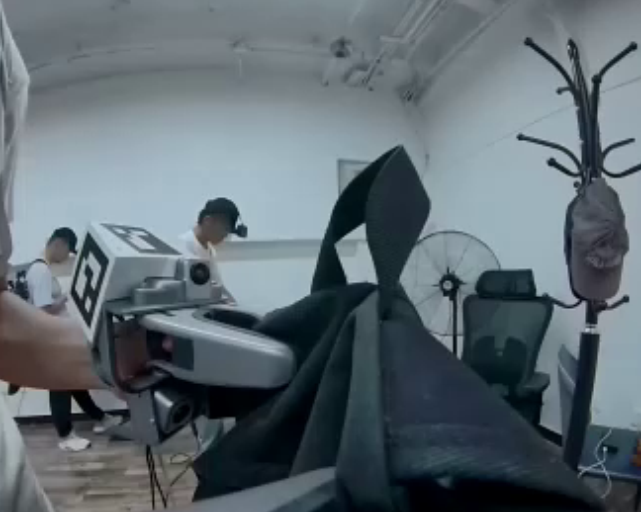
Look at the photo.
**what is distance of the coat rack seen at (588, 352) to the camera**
1.7ft

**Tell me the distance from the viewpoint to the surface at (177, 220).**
8.0ft

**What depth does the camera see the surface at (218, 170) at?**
8.4ft

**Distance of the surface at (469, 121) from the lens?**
7.4ft

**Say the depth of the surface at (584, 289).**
1.7ft

